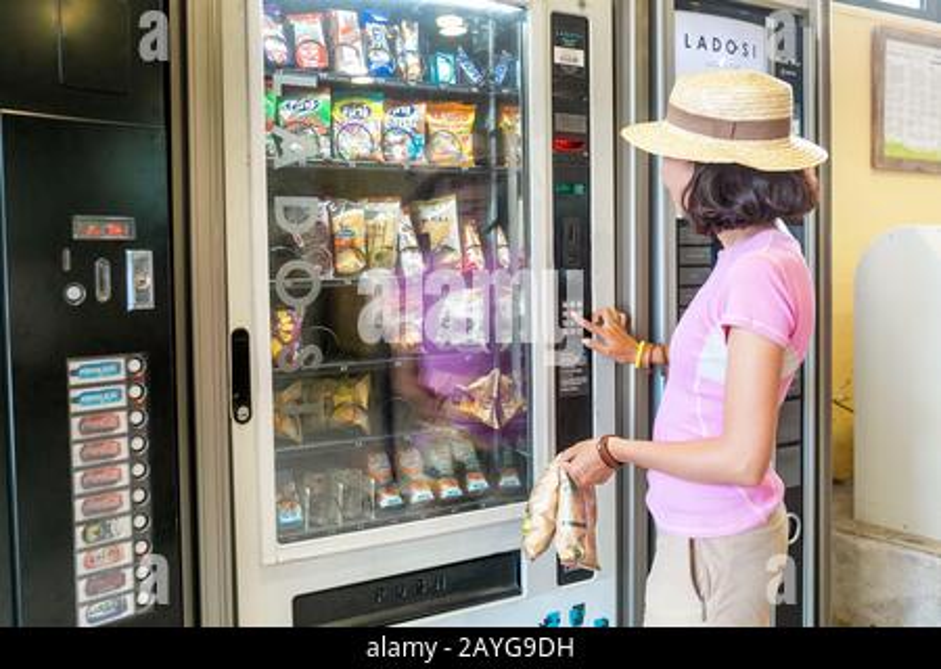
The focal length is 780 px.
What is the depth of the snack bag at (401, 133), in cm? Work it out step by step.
Endpoints: (404, 102), (404, 164)
True size ≈ 14.7 cm
Size in the image = 164 - 102 = 62 px
Depth = focal length · true size / size in the image = 780 · 14.7 / 62 = 184.9 cm
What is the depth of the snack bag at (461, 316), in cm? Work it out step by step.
Endpoints: (462, 288), (462, 345)
True size ≈ 13.7 cm
Size in the image = 345 - 288 = 57 px
Depth = focal length · true size / size in the image = 780 · 13.7 / 57 = 187.5 cm
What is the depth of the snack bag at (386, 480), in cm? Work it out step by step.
Endpoints: (371, 451), (391, 508)
True size ≈ 14.6 cm
Size in the image = √((391 - 371)² + (508 - 451)²) = 60 px
Depth = focal length · true size / size in the image = 780 · 14.6 / 60 = 189.8 cm
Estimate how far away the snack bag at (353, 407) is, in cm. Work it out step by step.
Endpoints: (365, 375), (364, 432)
True size ≈ 14.1 cm
Size in the image = √((365 - 364)² + (432 - 375)²) = 57 px
Depth = focal length · true size / size in the image = 780 · 14.1 / 57 = 192.9 cm
